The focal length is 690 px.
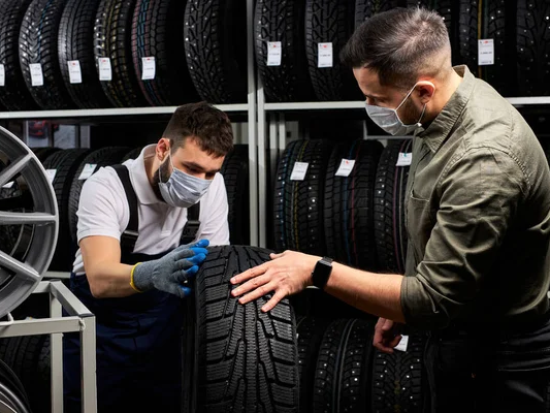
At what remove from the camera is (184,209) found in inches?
120

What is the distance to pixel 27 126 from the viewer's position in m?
5.11

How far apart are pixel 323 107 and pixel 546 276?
6.33 feet

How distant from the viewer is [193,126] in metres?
2.76

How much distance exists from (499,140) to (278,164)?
2164 millimetres

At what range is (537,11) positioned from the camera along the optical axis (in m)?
3.35

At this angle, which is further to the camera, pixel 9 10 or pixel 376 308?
pixel 9 10

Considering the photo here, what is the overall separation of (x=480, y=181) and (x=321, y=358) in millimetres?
2050

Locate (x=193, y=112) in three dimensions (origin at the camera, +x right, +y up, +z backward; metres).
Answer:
(-0.33, 0.38, -2.79)

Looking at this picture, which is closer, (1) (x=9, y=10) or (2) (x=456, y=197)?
(2) (x=456, y=197)

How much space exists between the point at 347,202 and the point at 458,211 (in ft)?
6.21

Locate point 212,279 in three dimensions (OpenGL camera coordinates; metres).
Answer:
(-0.18, -0.21, -2.02)

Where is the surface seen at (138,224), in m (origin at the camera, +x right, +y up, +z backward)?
(-0.56, -0.07, -2.88)

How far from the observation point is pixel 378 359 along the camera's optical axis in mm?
3542

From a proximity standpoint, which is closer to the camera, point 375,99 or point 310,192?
point 375,99

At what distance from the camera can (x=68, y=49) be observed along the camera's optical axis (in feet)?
13.6

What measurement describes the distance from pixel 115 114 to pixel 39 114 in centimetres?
54

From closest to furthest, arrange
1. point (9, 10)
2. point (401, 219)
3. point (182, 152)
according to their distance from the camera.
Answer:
point (182, 152)
point (401, 219)
point (9, 10)

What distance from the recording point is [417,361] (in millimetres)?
3489

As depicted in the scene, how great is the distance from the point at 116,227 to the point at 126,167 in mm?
290

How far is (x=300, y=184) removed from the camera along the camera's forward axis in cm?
372

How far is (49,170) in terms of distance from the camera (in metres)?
4.24

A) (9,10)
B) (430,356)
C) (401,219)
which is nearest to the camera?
(430,356)
